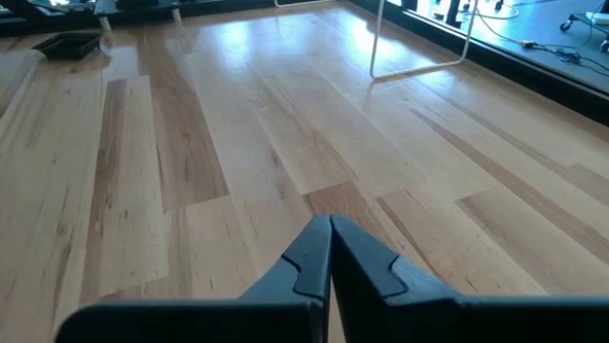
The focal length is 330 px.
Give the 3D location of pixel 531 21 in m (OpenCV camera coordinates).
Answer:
(2.204, -1.461, 3.240)

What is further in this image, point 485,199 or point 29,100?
point 29,100

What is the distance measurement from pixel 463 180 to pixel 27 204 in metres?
0.298

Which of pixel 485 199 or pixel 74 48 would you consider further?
pixel 74 48

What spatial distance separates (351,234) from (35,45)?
50.8cm

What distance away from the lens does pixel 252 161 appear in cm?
25.6

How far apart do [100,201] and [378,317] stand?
0.723 feet

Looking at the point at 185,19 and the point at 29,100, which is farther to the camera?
the point at 185,19

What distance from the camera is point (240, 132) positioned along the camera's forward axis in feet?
0.943

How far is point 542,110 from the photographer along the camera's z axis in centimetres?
31.3

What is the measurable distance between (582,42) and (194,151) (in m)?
3.628

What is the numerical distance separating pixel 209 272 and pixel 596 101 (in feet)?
1.152

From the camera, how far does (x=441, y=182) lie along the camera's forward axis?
0.774ft

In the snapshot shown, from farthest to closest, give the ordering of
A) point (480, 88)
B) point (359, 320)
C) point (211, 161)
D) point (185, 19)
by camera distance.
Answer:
point (185, 19), point (480, 88), point (211, 161), point (359, 320)

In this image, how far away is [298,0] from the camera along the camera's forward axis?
62.1 cm

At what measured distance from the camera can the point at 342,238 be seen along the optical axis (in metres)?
0.086

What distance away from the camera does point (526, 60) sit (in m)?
0.356

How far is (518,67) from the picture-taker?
0.355m

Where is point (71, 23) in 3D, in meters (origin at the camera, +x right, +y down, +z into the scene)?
(-0.354, -0.225, 0.500)

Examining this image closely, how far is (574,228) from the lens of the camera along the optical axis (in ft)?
0.669

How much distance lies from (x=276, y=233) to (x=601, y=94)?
314 mm

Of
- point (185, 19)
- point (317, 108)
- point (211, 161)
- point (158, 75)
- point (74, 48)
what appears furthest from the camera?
point (185, 19)

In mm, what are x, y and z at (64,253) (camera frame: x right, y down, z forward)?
(-138, 47, 190)
